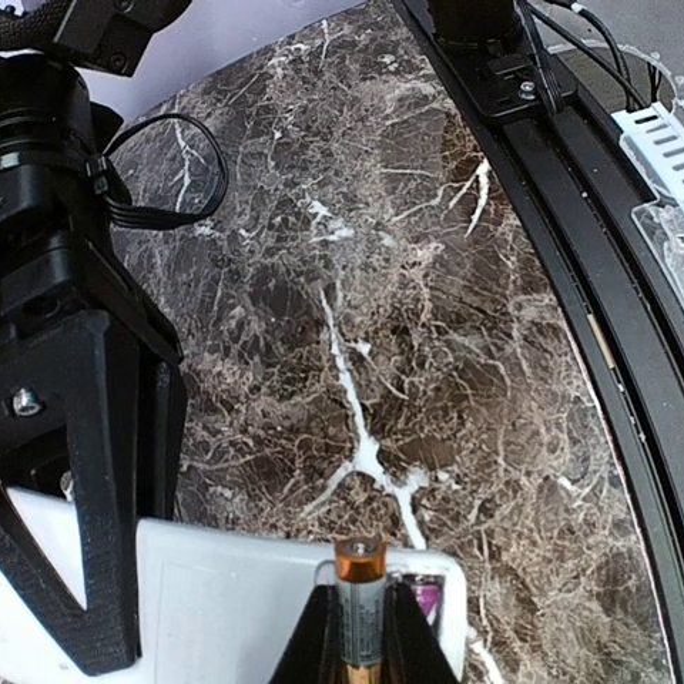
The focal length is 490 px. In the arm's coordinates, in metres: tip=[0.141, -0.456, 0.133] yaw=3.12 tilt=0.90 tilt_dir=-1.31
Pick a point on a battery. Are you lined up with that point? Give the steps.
Battery: at (361, 555)
Spot straight below the gripper: (363, 603)
Gap right in the image ≈ 0.004 m
Gap up in the image ≈ 0.010 m
Image right, in the arm's axes = (cos(yaw), sin(yaw)) = (cos(3.12), sin(3.12)) = (-1.000, 0.022)
Image up, in the arm's axes = (-sin(yaw), cos(yaw)) = (-0.022, -1.000)
Move = gap right × image right + gap up × image up = 0.004 × (-1.000, 0.022) + 0.010 × (-0.022, -1.000) = (-0.004, -0.010) m
Goal = tip + move = (0.141, -0.456) + (-0.004, -0.010) = (0.137, -0.466) m
Distance to move = √((-0.004)² + (-0.010)²) = 0.011 m
Lined up (within 0.02 m)? 0.011 < 0.02, so yes
